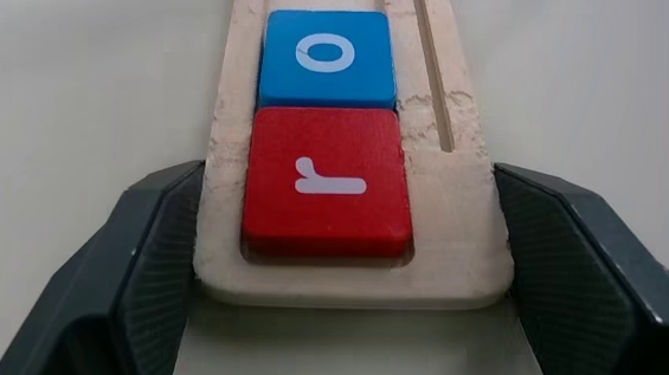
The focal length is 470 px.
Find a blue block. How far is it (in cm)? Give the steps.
Pixel: (327, 58)
Edges: (263, 58), (391, 60)
Span in pixels = √((391 − 263)² + (60 − 58)²) = 128 px
Physical span ≈ 3.1 cm
Depth = focal length × physical span / span in pixels = 470 × 3.1 / 128 = 11.4 cm
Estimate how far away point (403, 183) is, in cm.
9.2
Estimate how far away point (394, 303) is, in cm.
8.1
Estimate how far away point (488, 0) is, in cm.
15.4
